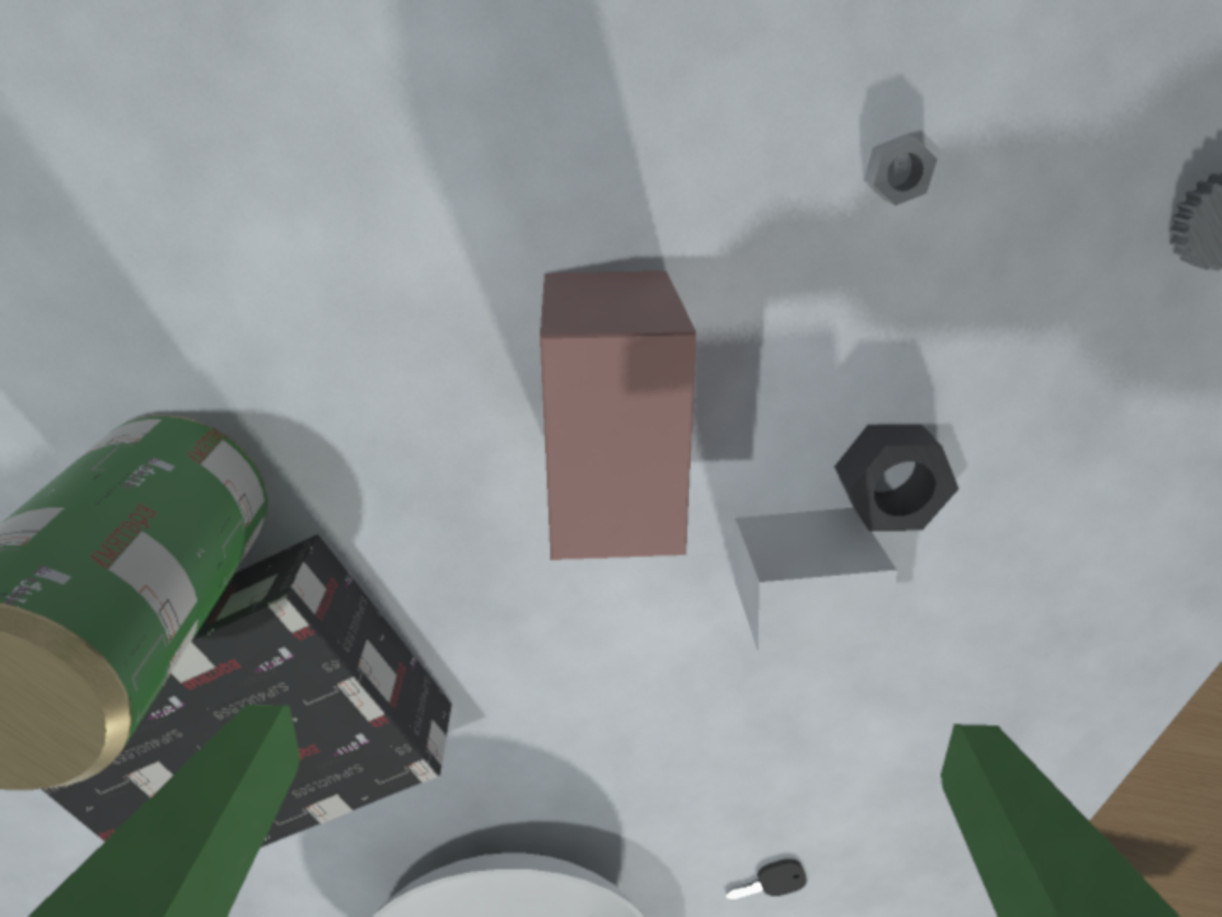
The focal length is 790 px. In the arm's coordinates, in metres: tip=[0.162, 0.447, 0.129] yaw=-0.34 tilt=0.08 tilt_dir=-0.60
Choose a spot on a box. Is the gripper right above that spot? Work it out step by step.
Box: pixel (616, 413)
Spot straight below the gripper: (589, 396)
Gap right in the image ~ 0.008 m
Gap up in the image ~ -0.006 m
Image right, in the arm's axes = (cos(yaw), sin(yaw)) = (cos(-0.34), sin(-0.34)) = (0.943, -0.333)
Image up, in the arm's axes = (-sin(yaw), cos(yaw)) = (0.333, 0.943)
Move = gap right * image right + gap up * image up = 0.008 * (0.943, -0.333) + (-0.006) * (0.333, 0.943) = (0.006, -0.008) m
New position = tip + move = (0.162, 0.447) + (0.006, -0.008) = (0.168, 0.439) m
Length of the move = sqrt(0.006**2 + (-0.008)**2) = 0.010 m
Lined up (within 0.02 m)? 0.010 < 0.02, so yes
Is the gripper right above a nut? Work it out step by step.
Nut: pixel (915, 177)
Spot straight below the gripper: (589, 396)
Gap right in the image ~ 0.114 m
Gap up in the image ~ 0.052 m
Image right, in the arm's axes = (cos(yaw), sin(yaw)) = (cos(-0.34), sin(-0.34)) = (0.943, -0.333)
Image up, in the arm's axes = (-sin(yaw), cos(yaw)) = (0.333, 0.943)
Move = gap right * image right + gap up * image up = 0.114 * (0.943, -0.333) + 0.052 * (0.333, 0.943) = (0.125, 0.011) m
New position = tip + move = (0.162, 0.447) + (0.125, 0.011) = (0.287, 0.458) m
Length of the move = sqrt(0.125**2 + 0.011**2) = 0.125 m
Lined up (within 0.02 m)? 0.125 >= 0.02, so no
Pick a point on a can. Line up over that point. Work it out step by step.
Can: pixel (114, 590)
Spot straight below the gripper: (589, 396)
Gap right in the image ~ -0.134 m
Gap up in the image ~ -0.045 m
Image right, in the arm's axes = (cos(yaw), sin(yaw)) = (cos(-0.34), sin(-0.34)) = (0.943, -0.333)
Image up, in the arm's axes = (-sin(yaw), cos(yaw)) = (0.333, 0.943)
Move = gap right * image right + gap up * image up = -0.134 * (0.943, -0.333) + (-0.045) * (0.333, 0.943) = (-0.141, 0.002) m
New position = tip + move = (0.162, 0.447) + (-0.141, 0.002) = (0.021, 0.449) m
Length of the move = sqrt((-0.141)**2 + 0.002**2) = 0.141 m
Lined up before moving (within 0.02 m)? 0.141 >= 0.02, so no
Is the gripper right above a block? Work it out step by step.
Block: pixel (813, 579)
Spot straight below the gripper: (589, 396)
Gap right in the image ~ 0.084 m
Gap up in the image ~ -0.086 m
Image right, in the arm's axes = (cos(yaw), sin(yaw)) = (cos(-0.34), sin(-0.34)) = (0.943, -0.333)
Image up, in the arm's axes = (-sin(yaw), cos(yaw)) = (0.333, 0.943)
Move = gap right * image right + gap up * image up = 0.084 * (0.943, -0.333) + (-0.086) * (0.333, 0.943) = (0.051, -0.109) m
New position = tip + move = (0.162, 0.447) + (0.051, -0.109) = (0.213, 0.338) m
Length of the move = sqrt(0.051**2 + (-0.109)**2) = 0.120 m
Lined up (within 0.02 m)? 0.120 >= 0.02, so no
